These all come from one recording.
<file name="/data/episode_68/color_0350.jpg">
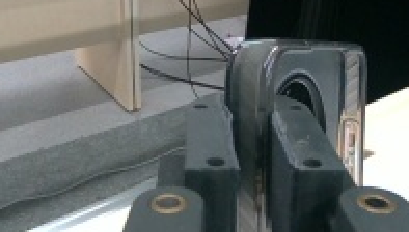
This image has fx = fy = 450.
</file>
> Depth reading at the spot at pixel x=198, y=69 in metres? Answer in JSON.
{"estimate_m": 2.16}
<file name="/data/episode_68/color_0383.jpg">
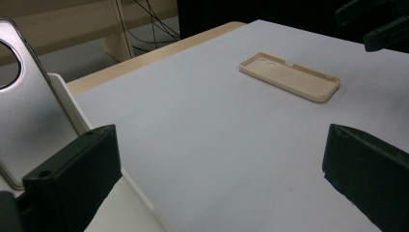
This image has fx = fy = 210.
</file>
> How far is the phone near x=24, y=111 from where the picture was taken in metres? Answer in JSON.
{"estimate_m": 0.22}
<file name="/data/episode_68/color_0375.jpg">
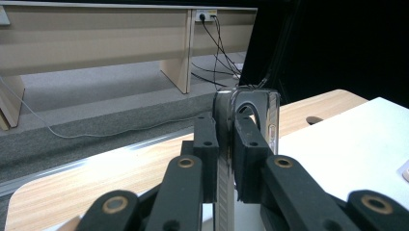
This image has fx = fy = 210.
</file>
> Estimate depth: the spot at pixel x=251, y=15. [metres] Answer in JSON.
{"estimate_m": 1.63}
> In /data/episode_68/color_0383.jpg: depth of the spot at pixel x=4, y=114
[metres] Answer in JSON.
{"estimate_m": 0.21}
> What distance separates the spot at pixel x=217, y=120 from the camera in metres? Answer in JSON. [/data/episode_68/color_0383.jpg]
{"estimate_m": 0.31}
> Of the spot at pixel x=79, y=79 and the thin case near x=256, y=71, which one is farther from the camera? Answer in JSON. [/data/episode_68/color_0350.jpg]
{"estimate": "spot at pixel x=79, y=79"}
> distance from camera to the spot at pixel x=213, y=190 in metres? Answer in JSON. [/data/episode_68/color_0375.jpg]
{"estimate_m": 0.08}
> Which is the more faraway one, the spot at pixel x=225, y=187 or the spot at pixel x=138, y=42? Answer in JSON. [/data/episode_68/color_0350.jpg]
{"estimate": "spot at pixel x=138, y=42"}
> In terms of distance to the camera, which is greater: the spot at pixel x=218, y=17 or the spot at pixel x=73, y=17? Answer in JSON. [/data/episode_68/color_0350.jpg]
{"estimate": "spot at pixel x=218, y=17"}
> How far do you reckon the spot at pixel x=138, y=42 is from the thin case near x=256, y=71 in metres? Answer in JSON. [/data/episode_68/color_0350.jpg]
{"estimate_m": 1.66}
